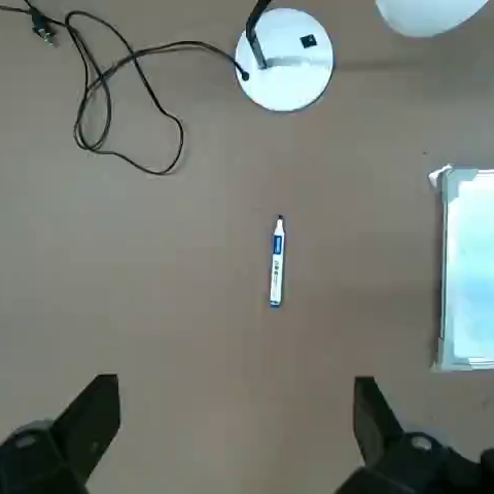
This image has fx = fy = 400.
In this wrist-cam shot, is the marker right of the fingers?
yes
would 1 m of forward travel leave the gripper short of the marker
no
